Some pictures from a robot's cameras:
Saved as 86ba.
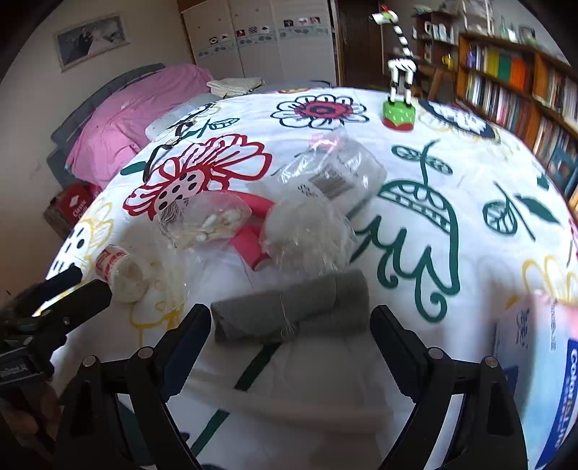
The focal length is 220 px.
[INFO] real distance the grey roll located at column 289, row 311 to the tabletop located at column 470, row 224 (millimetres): 160
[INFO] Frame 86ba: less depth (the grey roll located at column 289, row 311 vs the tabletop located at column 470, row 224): grey roll
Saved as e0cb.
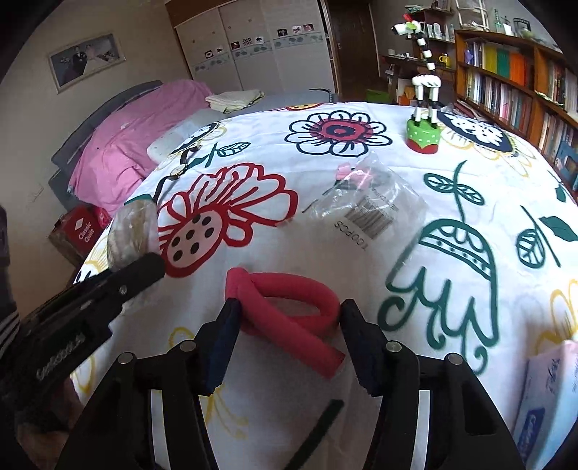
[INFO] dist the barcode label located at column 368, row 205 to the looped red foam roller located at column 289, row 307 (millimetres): 107
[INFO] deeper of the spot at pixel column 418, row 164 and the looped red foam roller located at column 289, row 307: spot at pixel column 418, row 164
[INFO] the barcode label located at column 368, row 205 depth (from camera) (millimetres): 178
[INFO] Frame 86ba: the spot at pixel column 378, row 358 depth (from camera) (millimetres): 102
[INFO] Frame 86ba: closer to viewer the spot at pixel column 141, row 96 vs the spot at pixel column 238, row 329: spot at pixel column 238, row 329
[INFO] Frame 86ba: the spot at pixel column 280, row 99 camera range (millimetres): 349
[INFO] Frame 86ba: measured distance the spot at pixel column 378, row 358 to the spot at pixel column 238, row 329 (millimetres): 76
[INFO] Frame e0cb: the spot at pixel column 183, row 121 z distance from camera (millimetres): 1278
